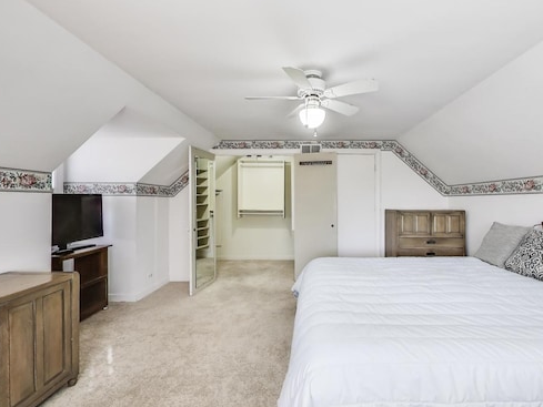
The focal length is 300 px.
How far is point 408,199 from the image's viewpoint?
4.65 metres

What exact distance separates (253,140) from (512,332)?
4150mm

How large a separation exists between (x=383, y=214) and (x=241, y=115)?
274 centimetres

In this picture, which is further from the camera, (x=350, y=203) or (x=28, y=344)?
(x=350, y=203)

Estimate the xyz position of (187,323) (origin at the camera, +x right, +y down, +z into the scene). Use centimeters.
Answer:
(-86, 126, 322)

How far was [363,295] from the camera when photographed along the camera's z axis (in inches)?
73.8

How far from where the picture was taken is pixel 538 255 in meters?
2.18

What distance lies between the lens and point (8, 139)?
218 centimetres

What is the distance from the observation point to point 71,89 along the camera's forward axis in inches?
87.3

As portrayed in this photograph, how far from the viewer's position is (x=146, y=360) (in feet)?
8.22

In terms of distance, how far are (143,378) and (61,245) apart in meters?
1.76

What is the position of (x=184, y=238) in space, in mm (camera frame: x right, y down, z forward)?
(-1314, 560, 4828)

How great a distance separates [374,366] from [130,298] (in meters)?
3.63

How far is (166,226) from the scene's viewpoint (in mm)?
4775

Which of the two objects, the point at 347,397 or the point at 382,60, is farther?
the point at 382,60

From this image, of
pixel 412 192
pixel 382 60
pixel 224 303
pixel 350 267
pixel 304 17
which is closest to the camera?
pixel 304 17

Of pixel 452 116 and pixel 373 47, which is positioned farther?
pixel 452 116

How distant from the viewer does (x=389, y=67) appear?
2185mm

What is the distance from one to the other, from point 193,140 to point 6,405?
310 cm

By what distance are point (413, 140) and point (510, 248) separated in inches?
81.4

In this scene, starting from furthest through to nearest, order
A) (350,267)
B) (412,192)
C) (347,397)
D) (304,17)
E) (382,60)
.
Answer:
(412,192) > (350,267) > (382,60) > (304,17) > (347,397)

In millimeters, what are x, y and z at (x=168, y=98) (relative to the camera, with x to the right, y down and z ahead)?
(-996, -1042, 3109)

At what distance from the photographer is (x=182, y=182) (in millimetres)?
4865
